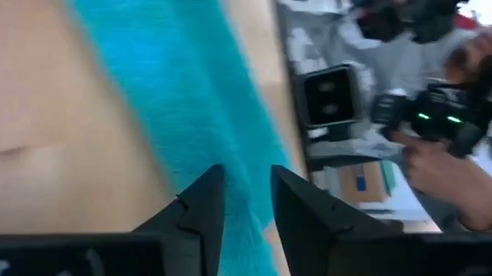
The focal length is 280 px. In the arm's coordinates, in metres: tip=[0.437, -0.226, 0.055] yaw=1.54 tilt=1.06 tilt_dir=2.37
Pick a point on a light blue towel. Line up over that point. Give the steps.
Light blue towel: pixel (149, 14)
Going straight down, the gripper lands at: (187, 185)
Offset right in the image ≈ -0.037 m
Offset up in the image ≈ 0.069 m
Image right, in the arm's axes = (cos(yaw), sin(yaw)) = (cos(1.54), sin(1.54)) = (0.031, 1.000)
Image up, in the arm's axes = (-sin(yaw), cos(yaw)) = (-1.000, 0.031)
Move = offset right × image right + offset up × image up = -0.037 × (0.031, 1.000) + 0.069 × (-1.000, 0.031) = (-0.070, -0.035) m
Goal = tip + move = (0.437, -0.226) + (-0.070, -0.035) = (0.367, -0.261) m
Length of the move = √((-0.070)² + (-0.035)²) = 0.078 m
Lined up before moving (within 0.02 m)? 0.078 ≥ 0.02, so no
